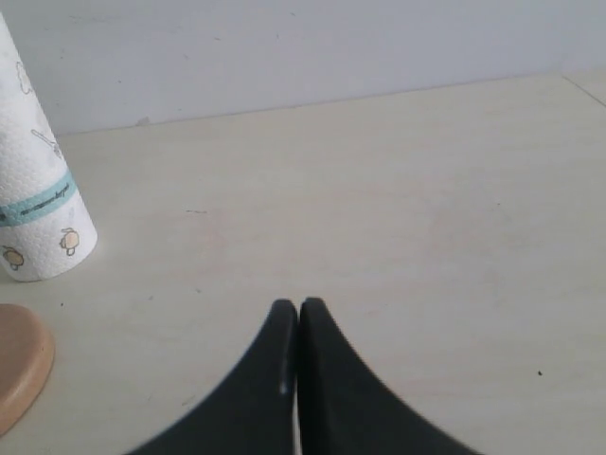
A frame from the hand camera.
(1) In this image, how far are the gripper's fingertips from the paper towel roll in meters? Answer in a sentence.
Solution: The separation between the fingertips and the paper towel roll measures 0.352 m.
